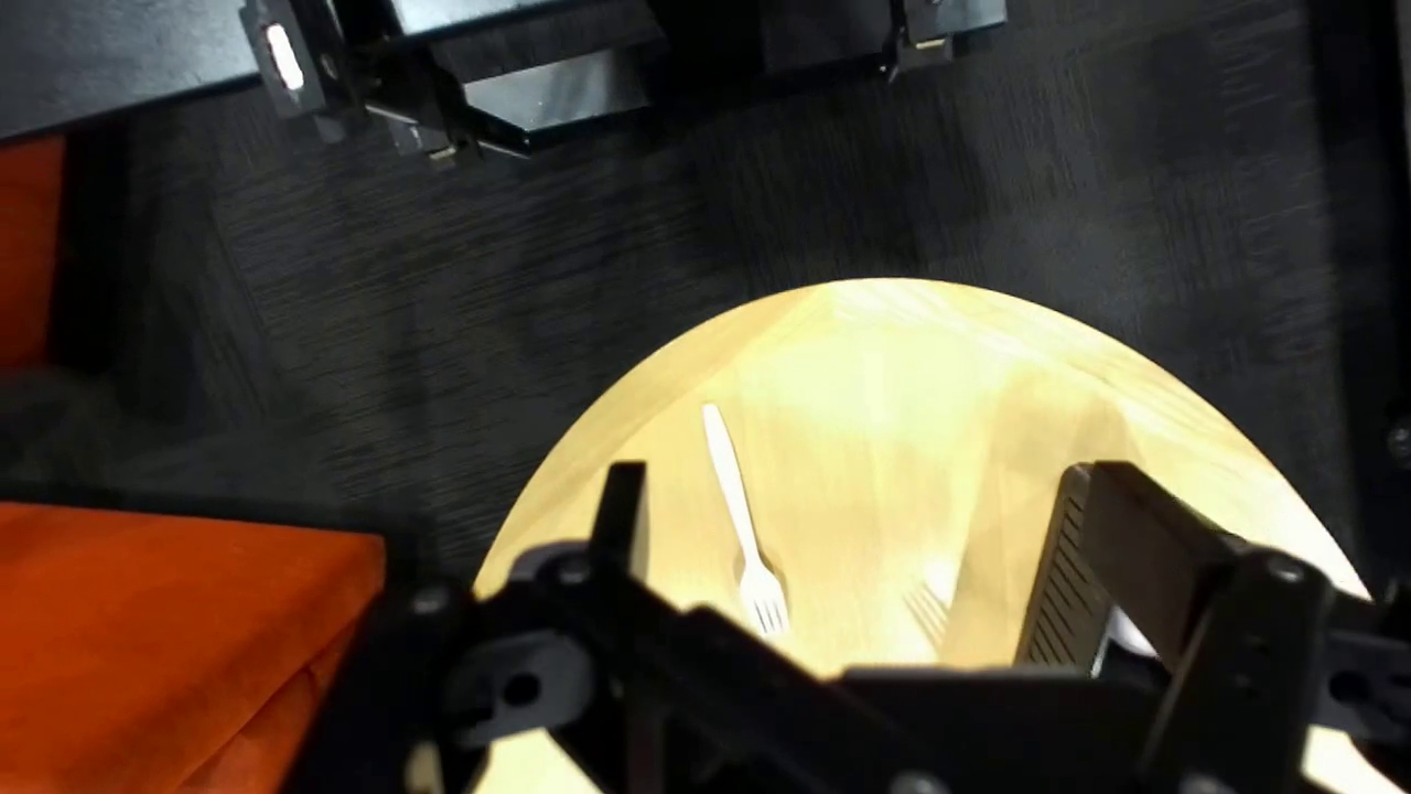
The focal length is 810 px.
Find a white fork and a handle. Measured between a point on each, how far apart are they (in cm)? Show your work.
White fork: at (762, 593), depth ≈ 52.5 cm
Handle: at (718, 437), depth ≈ 50.9 cm
Gap in the image plane ≈ 10.6 cm
Depth gap = 52.5 - 50.9 = 1.6 cm
Total distance = sqrt(gap in the image plane^2 + depth gap^2) = sqrt(10.6^2 + 1.6^2) = 10.7 cm
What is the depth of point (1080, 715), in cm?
8.9
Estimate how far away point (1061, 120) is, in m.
1.053
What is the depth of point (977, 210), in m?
1.083
